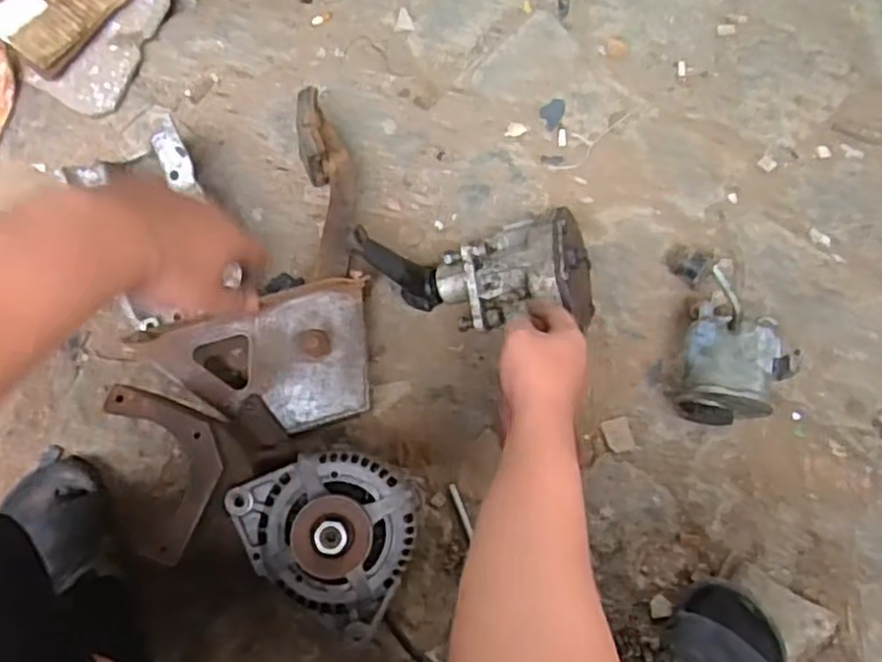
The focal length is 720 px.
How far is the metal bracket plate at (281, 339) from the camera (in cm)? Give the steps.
Edges: (129, 353), (364, 280)
Physical size: about 24.7 cm
Size in pixels = sqrt((364 - 129)^2 + (353 - 280)^2) = 246 px
Depth = focal length * physical size / size in pixels = 720 * 24.7 / 246 = 72.3 cm
